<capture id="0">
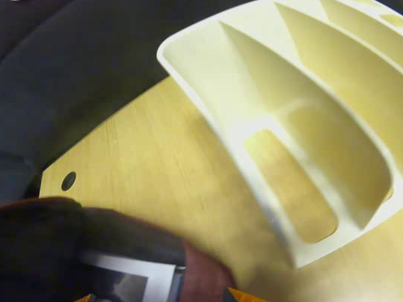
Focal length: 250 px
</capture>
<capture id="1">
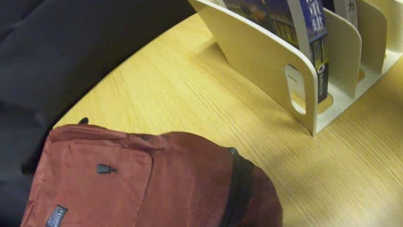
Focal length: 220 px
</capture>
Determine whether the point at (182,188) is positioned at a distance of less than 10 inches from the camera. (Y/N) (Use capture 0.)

N

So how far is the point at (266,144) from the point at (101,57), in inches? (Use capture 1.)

About 20 inches, straight-line.

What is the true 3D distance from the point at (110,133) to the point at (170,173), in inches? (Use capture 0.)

It's about 9 inches.

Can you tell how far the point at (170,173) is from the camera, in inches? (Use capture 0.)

Close to 14 inches.

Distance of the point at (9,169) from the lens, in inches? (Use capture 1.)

17 inches, roughly.

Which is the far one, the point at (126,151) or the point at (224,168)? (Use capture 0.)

It's the point at (126,151).

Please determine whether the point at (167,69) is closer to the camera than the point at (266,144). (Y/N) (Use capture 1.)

N

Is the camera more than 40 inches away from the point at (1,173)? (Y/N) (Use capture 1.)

N

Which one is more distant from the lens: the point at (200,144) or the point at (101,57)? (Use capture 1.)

That would be the point at (101,57).

